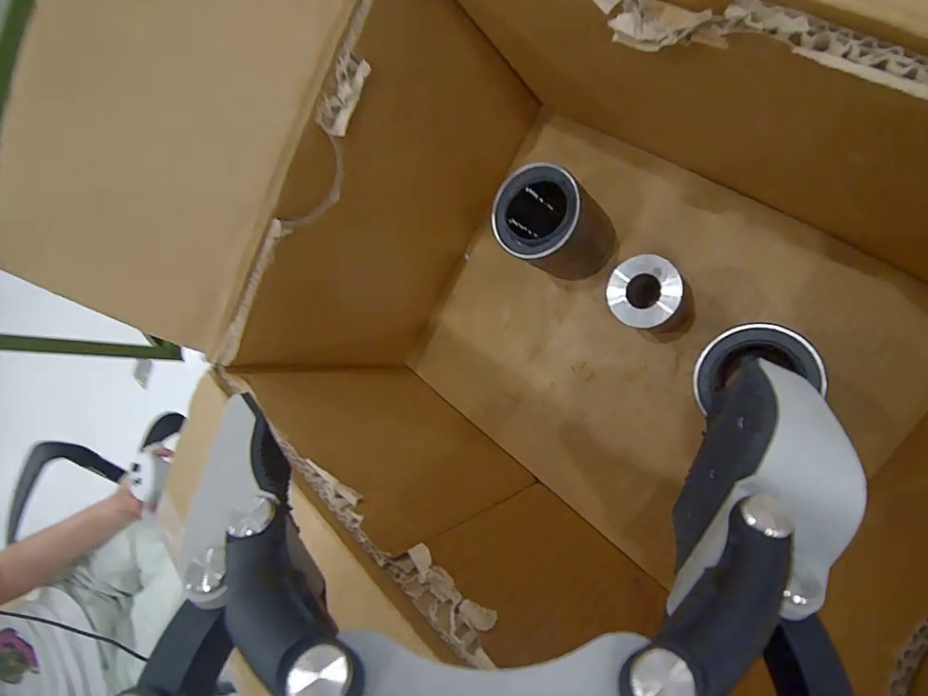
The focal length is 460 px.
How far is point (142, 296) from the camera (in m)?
0.218
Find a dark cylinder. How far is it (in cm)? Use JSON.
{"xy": [544, 217], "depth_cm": 26.6}
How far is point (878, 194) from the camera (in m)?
0.163
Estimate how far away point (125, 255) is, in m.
0.209
